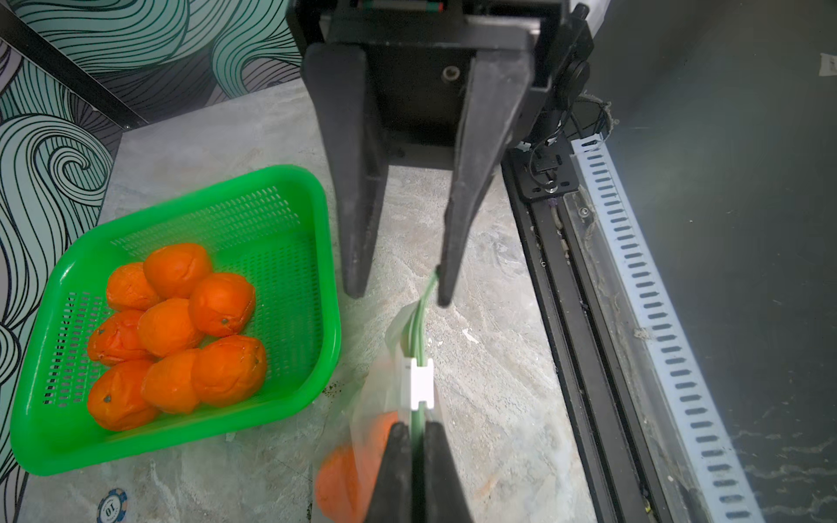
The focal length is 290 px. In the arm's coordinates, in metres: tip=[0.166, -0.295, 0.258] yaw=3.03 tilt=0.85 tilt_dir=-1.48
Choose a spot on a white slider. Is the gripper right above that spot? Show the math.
White slider: pixel (418, 384)
Spot straight below the gripper: (464, 397)
Error right in the picture ~ 0.004 m
Error up in the picture ~ 0.013 m
Picture right, in the arm's axes = (cos(yaw), sin(yaw)) = (cos(3.03), sin(3.03)) = (-0.994, 0.111)
Picture up, in the arm's axes = (-sin(yaw), cos(yaw)) = (-0.111, -0.994)
Move = error right * picture right + error up * picture up = 0.004 * (-0.994, 0.111) + 0.013 * (-0.111, -0.994) = (-0.005, -0.012) m
New position = tip + move = (0.166, -0.295) + (-0.005, -0.012) = (0.161, -0.307) m
Length of the move = sqrt((-0.005)**2 + (-0.012)**2) = 0.013 m
Lined up (within 0.02 m)? 0.013 < 0.02, so yes
